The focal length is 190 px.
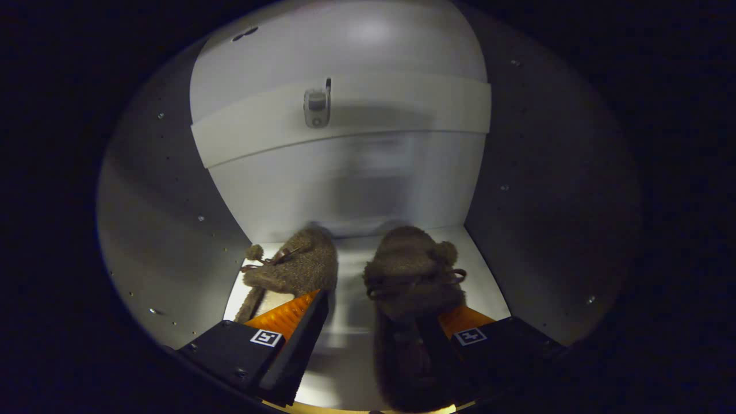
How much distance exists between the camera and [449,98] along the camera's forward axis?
140 millimetres

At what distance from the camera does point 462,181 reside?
0.210 m

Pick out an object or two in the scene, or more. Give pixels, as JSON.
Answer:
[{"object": "shoe cabinet", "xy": [173, 241]}]

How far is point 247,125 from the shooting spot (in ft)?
0.476

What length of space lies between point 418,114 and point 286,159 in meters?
0.146

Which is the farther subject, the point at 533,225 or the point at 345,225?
the point at 345,225

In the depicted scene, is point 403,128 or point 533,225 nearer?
point 533,225

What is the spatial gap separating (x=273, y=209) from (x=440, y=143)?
0.223 metres

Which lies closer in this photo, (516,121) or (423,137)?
(516,121)

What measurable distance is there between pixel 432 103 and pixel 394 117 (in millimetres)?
42

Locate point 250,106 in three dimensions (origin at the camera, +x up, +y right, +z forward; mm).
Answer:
(127, -125, 131)

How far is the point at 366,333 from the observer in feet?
0.502

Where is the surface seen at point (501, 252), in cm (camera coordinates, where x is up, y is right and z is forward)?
(-4.9, 14.4, 17.2)

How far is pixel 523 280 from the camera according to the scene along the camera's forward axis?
5.04 inches

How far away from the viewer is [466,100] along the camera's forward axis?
13.9 cm

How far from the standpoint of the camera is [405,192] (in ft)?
0.717

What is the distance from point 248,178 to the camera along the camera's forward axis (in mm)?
190

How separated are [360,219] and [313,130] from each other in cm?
13.9
